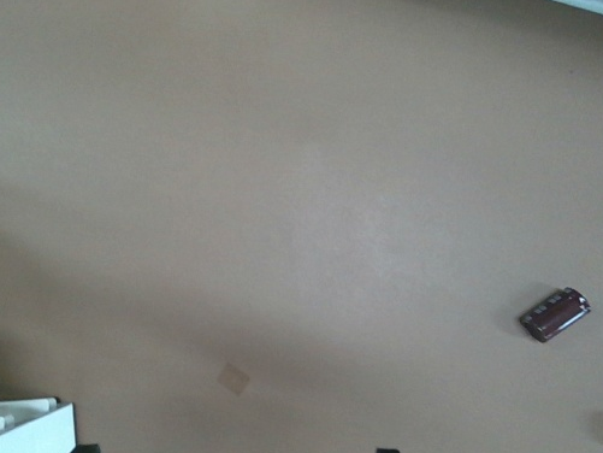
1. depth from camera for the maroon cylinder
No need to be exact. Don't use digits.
seventeen inches
